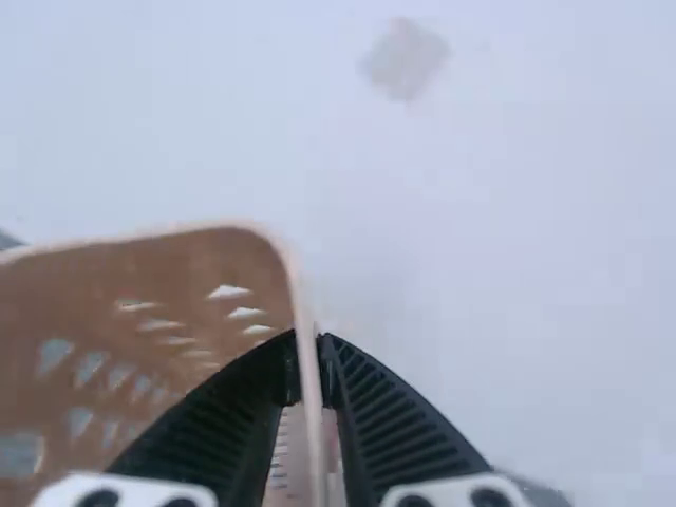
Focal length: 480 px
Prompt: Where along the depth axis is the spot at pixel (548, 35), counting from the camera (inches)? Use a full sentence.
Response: From the lens, the spot at pixel (548, 35) is about 14.7 inches away.

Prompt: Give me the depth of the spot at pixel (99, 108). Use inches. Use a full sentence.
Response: The distance from the camera to the spot at pixel (99, 108) is 17.9 inches.

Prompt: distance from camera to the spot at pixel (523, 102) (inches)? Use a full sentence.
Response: The depth at the spot at pixel (523, 102) is 14.8 inches.

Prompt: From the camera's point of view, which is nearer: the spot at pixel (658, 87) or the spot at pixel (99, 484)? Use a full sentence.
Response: Out of the spot at pixel (658, 87) and the spot at pixel (99, 484), closest to the camera is the spot at pixel (99, 484).

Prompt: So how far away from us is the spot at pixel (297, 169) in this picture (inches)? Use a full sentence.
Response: The distance from the camera to the spot at pixel (297, 169) is 16.1 inches.

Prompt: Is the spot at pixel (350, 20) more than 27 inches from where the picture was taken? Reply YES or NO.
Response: NO

